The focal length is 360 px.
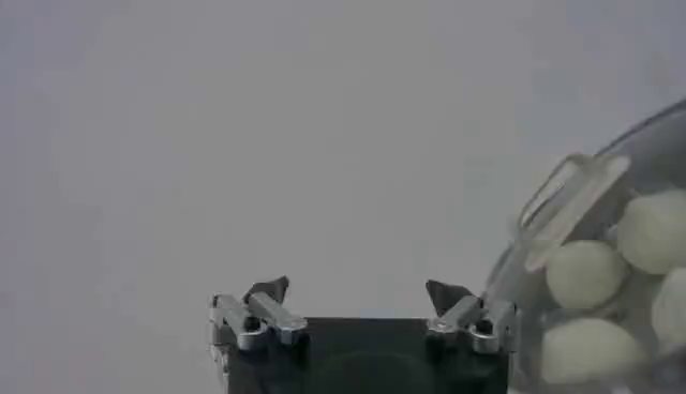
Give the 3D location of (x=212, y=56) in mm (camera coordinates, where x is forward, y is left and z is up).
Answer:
(537, 200, 222)

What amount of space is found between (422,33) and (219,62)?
0.305 meters

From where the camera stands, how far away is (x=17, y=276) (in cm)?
58.2

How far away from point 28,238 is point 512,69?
79.6 cm

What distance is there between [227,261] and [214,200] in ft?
0.312

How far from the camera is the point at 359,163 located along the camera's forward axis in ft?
1.684

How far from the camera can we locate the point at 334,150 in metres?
0.517

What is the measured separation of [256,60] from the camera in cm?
52.9

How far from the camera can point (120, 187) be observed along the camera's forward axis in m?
0.557

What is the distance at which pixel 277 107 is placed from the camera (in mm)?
526

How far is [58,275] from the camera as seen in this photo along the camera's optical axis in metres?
0.574

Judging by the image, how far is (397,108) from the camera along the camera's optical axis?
50.6cm

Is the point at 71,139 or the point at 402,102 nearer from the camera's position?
the point at 402,102

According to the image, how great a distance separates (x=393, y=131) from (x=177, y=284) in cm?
40.6

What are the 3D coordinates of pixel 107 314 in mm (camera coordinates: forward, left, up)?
(569, 383, -183)

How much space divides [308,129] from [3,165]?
0.503 metres

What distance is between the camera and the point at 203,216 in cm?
54.2

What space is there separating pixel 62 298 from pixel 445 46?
71.8 cm

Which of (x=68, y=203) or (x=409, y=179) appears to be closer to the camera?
(x=409, y=179)

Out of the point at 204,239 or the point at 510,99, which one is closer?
the point at 510,99

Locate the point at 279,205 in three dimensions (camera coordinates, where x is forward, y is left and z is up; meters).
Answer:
(0.528, 0.096, -0.005)
